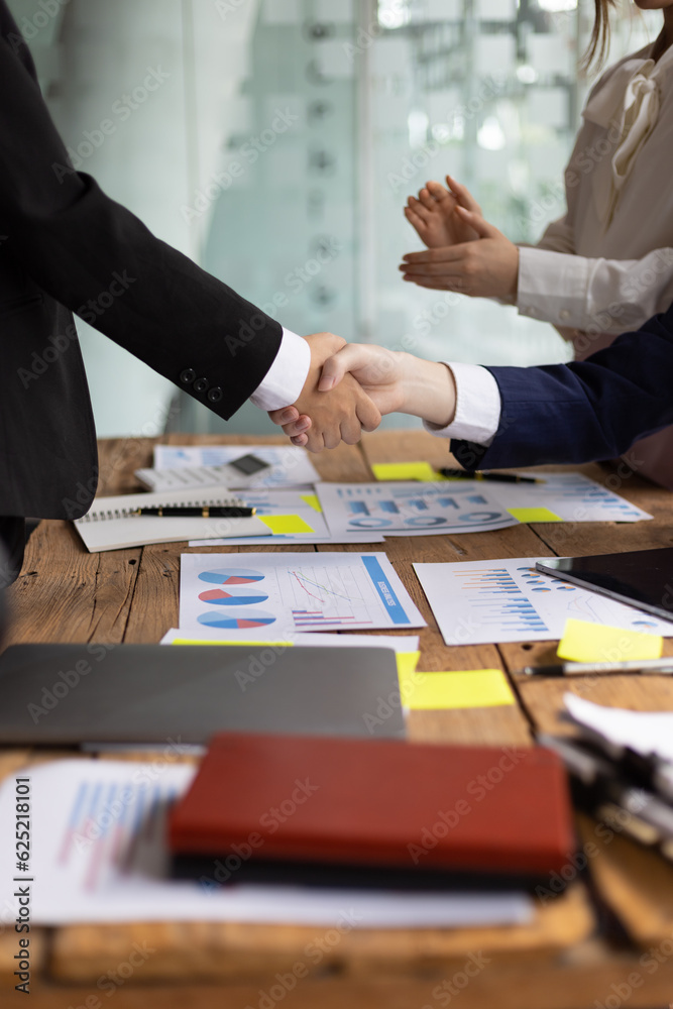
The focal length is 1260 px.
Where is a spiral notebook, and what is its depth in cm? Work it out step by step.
Position in the image: (155, 529)
Edge pixels: (75, 525), (258, 519)
Apparent span = √((258 − 75)² + (525 − 519)²) = 183 px
Real span ≈ 21.3 cm
Depth = focal length × real span / apparent span = 1260 × 21.3 / 183 = 146.7 cm
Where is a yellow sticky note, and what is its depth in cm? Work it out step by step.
Position in the image: (455, 689)
Edge pixels: (400, 690), (511, 688)
Apparent span = √((511 − 400)² + (690 − 688)²) = 111 px
Real span ≈ 9.4 cm
Depth = focal length × real span / apparent span = 1260 × 9.4 / 111 = 106.7 cm
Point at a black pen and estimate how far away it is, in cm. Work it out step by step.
Position in the image: (198, 512)
Edge pixels: (129, 512), (255, 512)
Apparent span = 255 − 129 = 126 px
Real span ≈ 15.0 cm
Depth = focal length × real span / apparent span = 1260 × 15.0 / 126 = 150.0 cm
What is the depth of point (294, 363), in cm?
145.6
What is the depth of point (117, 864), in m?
0.87
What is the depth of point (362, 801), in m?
0.86
